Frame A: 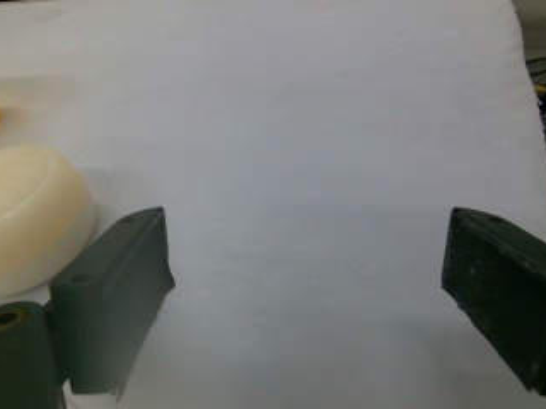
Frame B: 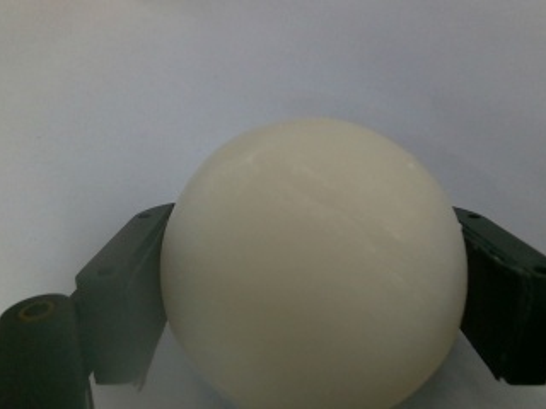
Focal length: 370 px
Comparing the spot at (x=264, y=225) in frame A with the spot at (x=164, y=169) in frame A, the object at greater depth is the spot at (x=164, y=169) in frame A.
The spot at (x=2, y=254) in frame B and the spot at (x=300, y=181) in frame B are 0.107 m apart.
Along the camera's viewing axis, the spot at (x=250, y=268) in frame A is 0.147 m out.
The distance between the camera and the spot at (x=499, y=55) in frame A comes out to 0.223 m.
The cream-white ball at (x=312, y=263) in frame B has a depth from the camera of 0.067 m.
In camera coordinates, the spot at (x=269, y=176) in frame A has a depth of 0.182 m.
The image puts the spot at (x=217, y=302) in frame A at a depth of 0.139 m.
